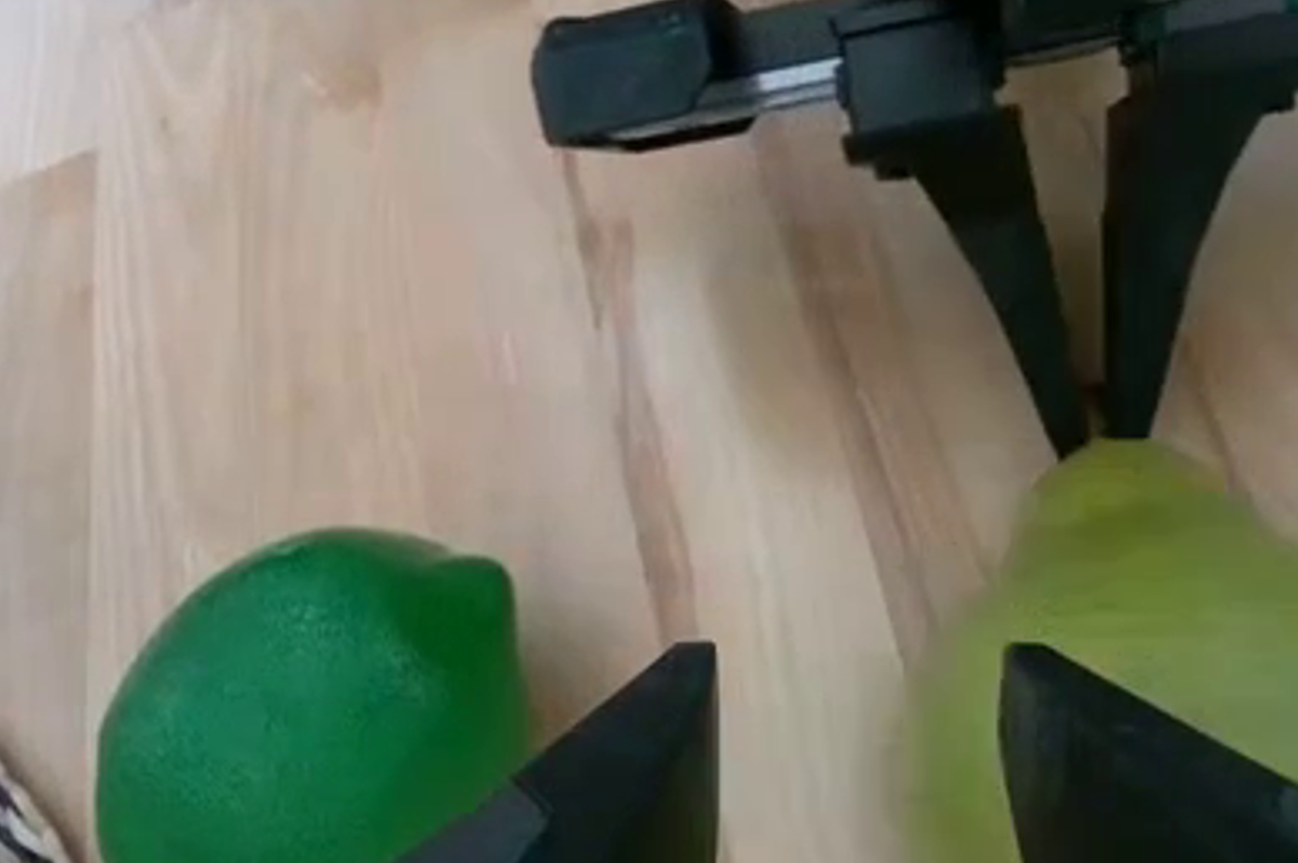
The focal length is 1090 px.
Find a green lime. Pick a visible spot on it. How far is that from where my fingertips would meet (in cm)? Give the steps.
Where the fingertips would meet: pixel (851, 705), depth: about 11.0 cm
Green lime: pixel (312, 717), depth: about 17.3 cm
Ahead = object depth - fingertip depth = 17.3 - 11.0 = 6.3 cm
Right of the fingertips: about -8.0 cm
Down from the fingertips: about 1.3 cm
Straight-line distance = sqrt(ahead^2 + right^2 + down^2) = sqrt(6.3^2 + (-8.0)^2 + 1.3^2) = 10.3 cm
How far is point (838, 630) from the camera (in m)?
0.216
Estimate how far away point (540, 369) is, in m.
0.254
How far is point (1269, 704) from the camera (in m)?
0.143
